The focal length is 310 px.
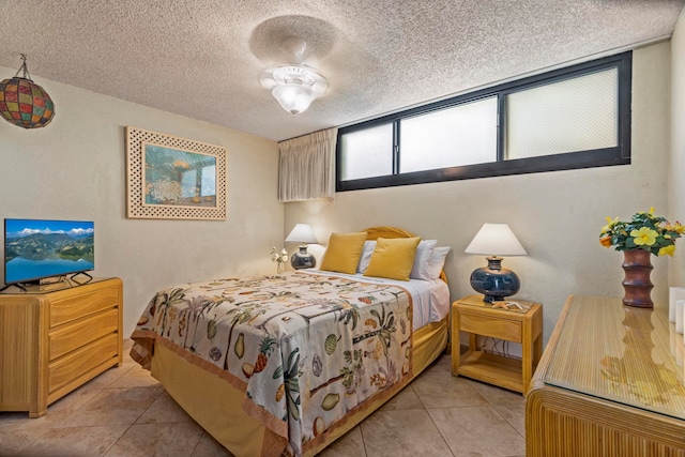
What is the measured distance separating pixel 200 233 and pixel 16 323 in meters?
1.92

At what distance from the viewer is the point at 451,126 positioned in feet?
10.1

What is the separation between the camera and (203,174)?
3723mm

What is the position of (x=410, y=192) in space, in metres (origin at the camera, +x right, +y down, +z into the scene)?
(0.72, -0.39, 3.29)

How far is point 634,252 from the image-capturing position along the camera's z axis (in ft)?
5.81

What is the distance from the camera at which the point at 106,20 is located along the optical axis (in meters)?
1.88

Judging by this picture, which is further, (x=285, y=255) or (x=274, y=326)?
(x=285, y=255)

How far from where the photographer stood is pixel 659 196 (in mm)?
2066

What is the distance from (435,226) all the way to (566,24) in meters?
1.78

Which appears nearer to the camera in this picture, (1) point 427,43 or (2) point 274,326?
(2) point 274,326

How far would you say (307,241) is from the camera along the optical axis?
3990 millimetres

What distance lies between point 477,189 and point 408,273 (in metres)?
1.01

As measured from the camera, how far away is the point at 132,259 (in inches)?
125

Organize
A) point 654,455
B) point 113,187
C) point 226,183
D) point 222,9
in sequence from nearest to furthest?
1. point 654,455
2. point 222,9
3. point 113,187
4. point 226,183

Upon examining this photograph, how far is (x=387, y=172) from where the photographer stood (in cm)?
354

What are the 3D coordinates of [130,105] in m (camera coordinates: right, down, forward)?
(-2.16, -1.25, 3.14)

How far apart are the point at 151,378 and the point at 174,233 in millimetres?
1642

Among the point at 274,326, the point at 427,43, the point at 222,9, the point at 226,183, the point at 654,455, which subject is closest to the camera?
the point at 654,455

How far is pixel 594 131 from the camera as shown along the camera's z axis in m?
2.33

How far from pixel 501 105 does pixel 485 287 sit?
1.60m

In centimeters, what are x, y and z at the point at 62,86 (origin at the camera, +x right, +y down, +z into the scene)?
(-246, -125, 271)

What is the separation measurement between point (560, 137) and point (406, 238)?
5.00ft
